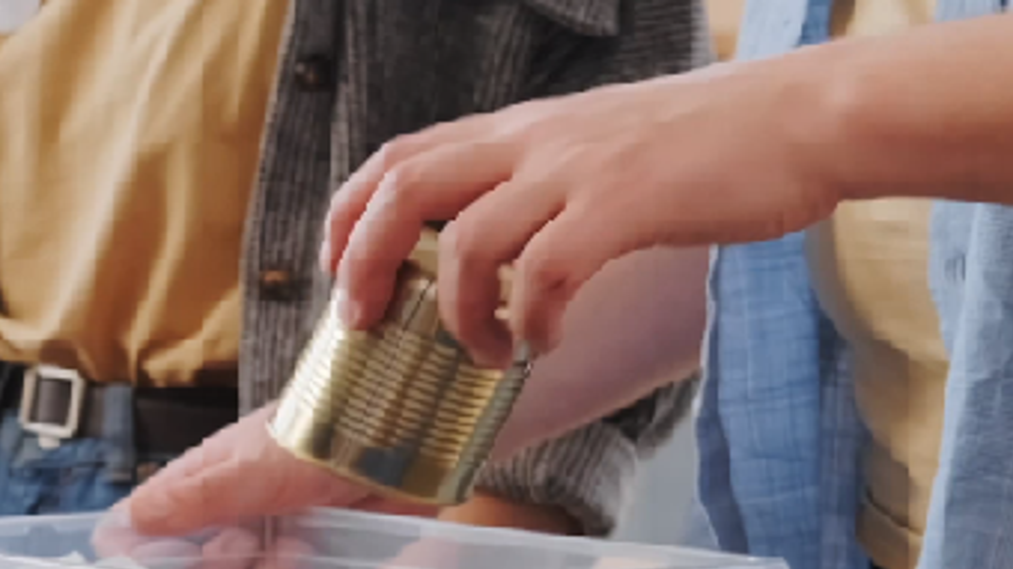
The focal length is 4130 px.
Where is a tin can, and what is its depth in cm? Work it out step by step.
Position in the image: (397, 397)
Opposite edges: (275, 439), (528, 350)
Span in the image = sqrt((528 - 275)^2 + (439 - 350)^2) = 268 px
Real span: about 8.6 cm
Depth = focal length * real span / span in the image = 4130 * 8.6 / 268 = 132.5 cm
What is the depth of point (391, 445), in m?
1.323
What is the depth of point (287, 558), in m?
1.670
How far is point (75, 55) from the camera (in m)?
1.950
